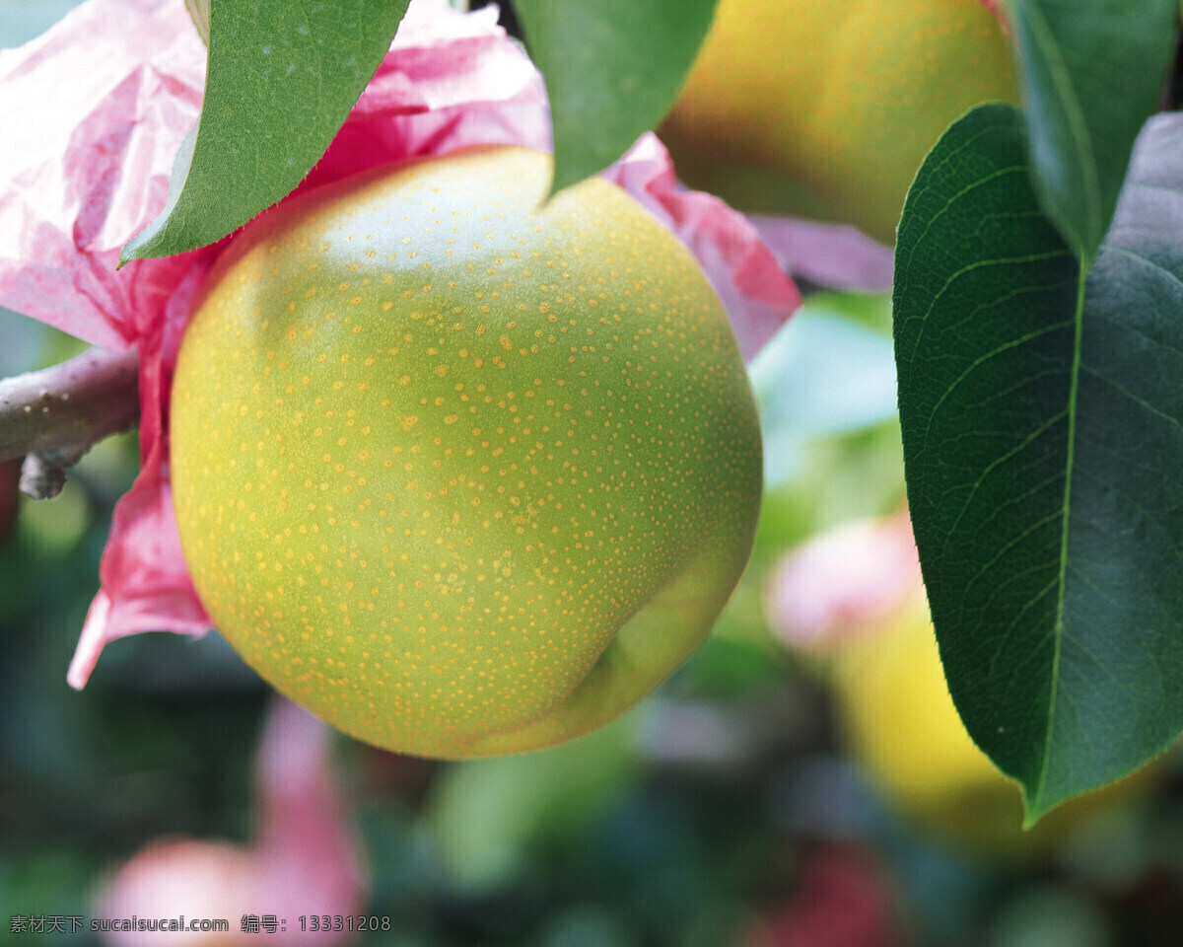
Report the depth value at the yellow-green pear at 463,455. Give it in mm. The depth is 249 mm.
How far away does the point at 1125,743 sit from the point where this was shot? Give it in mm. I'd say 256 mm.
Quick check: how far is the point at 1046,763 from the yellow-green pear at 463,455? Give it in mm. That's roughly 93 mm.
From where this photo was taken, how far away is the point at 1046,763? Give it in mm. 255 mm, roughly.
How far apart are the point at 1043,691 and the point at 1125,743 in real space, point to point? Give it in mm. Around 14 mm, point to point.
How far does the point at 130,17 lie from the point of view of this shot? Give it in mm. Roughly 278 mm from the viewpoint.
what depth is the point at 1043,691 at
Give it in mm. That's 255 mm.
